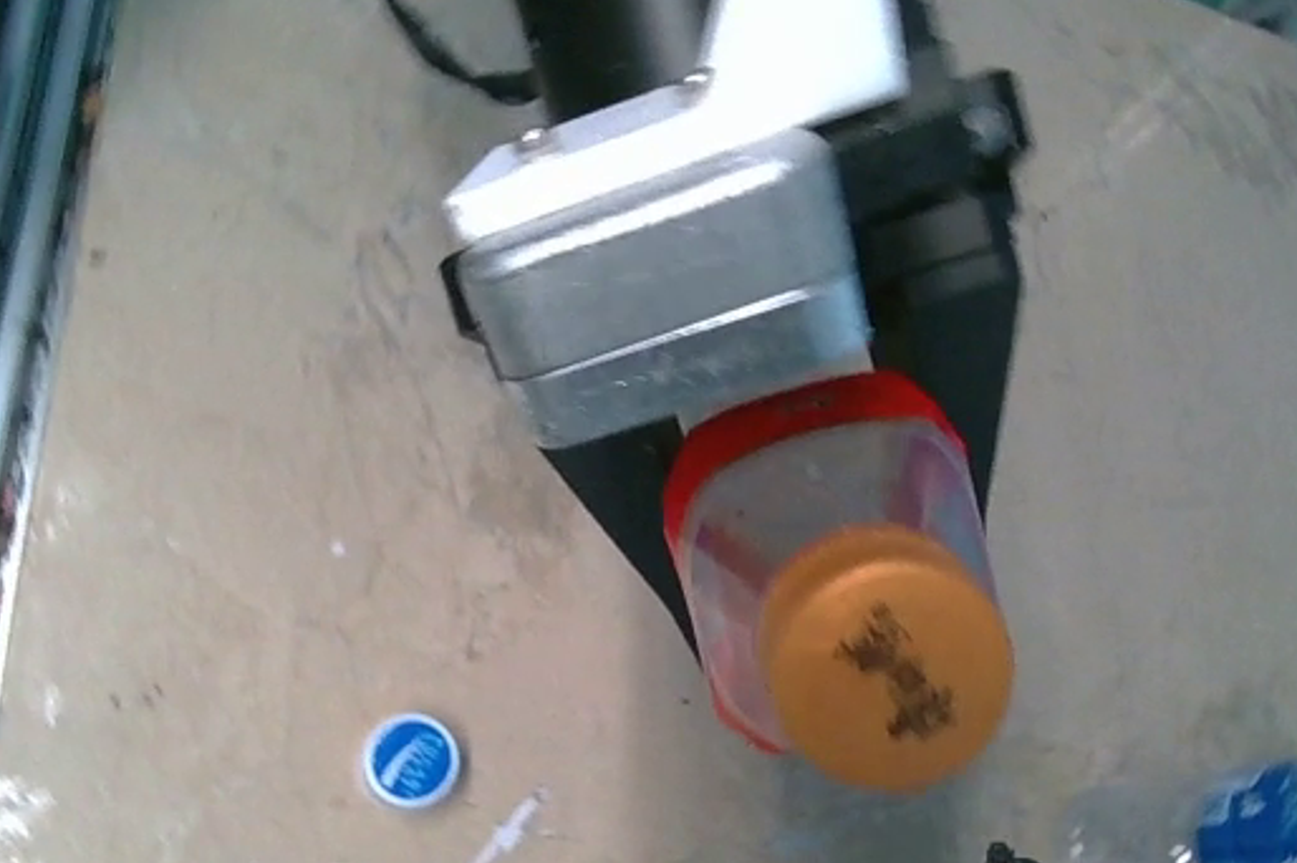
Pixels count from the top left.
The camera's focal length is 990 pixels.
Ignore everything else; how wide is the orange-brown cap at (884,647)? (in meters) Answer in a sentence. In reality, the orange-brown cap at (884,647) is 0.028 m wide.
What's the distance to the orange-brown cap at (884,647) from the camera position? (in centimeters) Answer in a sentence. Looking through the camera, the orange-brown cap at (884,647) is about 11.7 cm away.
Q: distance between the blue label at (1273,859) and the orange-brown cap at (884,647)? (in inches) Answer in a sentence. The segment joining the blue label at (1273,859) and the orange-brown cap at (884,647) has a length of 10.6 in.
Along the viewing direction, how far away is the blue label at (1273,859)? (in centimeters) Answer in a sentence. From the viewpoint of this photo, the blue label at (1273,859) is 31.2 cm away.
